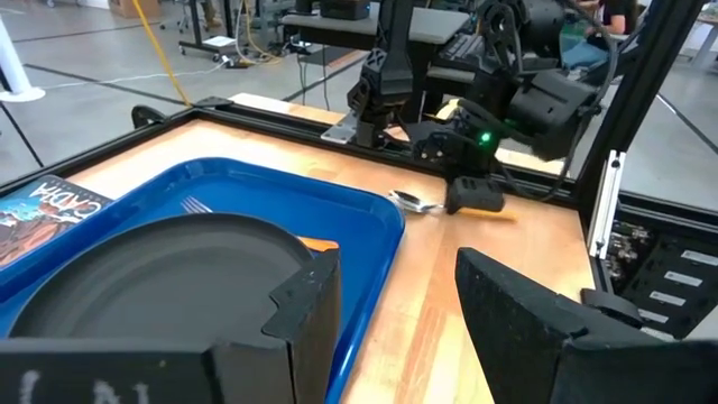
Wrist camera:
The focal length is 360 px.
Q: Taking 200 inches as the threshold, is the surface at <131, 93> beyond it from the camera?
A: No.
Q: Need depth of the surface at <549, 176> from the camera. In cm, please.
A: 61.9
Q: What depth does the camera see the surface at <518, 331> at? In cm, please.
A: 7.0
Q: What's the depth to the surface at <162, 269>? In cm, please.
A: 37.8
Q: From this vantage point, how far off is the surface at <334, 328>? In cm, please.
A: 9.9
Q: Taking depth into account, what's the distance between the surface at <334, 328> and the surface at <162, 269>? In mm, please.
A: 346
